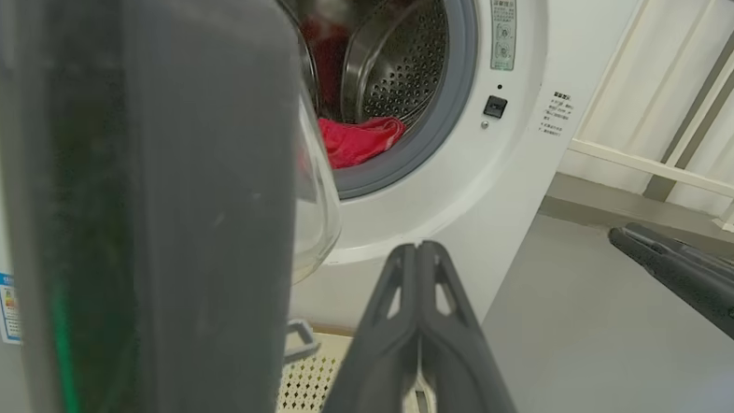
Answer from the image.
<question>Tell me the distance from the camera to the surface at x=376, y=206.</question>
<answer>53.1 cm</answer>
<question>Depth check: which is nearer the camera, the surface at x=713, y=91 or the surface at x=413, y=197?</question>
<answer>the surface at x=413, y=197</answer>
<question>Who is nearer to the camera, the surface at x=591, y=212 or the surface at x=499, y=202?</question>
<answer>the surface at x=499, y=202</answer>
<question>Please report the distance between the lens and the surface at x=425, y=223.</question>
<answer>53.5 cm</answer>
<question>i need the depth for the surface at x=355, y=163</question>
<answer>54.7 cm</answer>
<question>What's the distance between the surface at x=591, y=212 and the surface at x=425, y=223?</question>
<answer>101.5 cm</answer>
